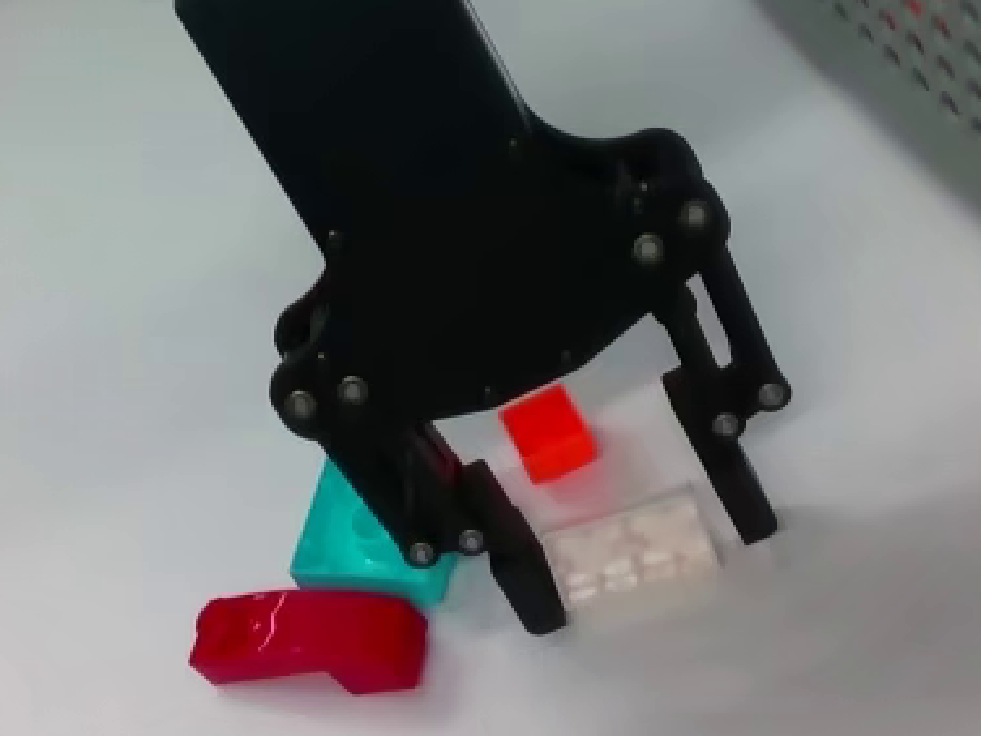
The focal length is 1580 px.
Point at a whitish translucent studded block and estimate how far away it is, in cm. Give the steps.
Location: (630, 549)
Endpoints: (618, 513), (648, 603)
Apparent span = √((648 - 618)² + (603 - 513)²) = 95 px
Real span ≈ 2.0 cm
Depth = focal length × real span / apparent span = 1580 × 2.0 / 95 = 33.3 cm
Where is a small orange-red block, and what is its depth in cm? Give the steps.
Location: (546, 431)
Endpoints: (516, 452), (584, 418)
Apparent span = √((584 - 516)² + (452 - 418)²) = 76 px
Real span ≈ 1.6 cm
Depth = focal length × real span / apparent span = 1580 × 1.6 / 76 = 33.3 cm
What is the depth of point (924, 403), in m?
0.32
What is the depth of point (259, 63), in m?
0.24
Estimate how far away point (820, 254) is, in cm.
35.6
